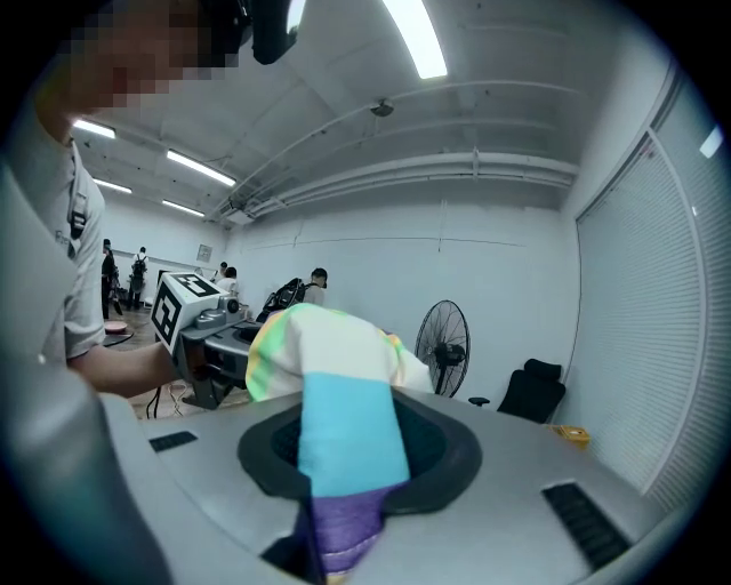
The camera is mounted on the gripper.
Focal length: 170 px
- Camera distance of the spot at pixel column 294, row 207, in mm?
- 3143 mm from the camera.
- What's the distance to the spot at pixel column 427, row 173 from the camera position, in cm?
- I'd estimate 145.8 cm.
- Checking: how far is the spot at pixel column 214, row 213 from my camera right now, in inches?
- 141.5 in, roughly.
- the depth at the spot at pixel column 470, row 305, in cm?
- Maybe 153.8 cm.
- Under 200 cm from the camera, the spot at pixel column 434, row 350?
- Yes.
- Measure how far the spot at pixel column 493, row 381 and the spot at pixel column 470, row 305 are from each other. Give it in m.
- roughly 0.772 m
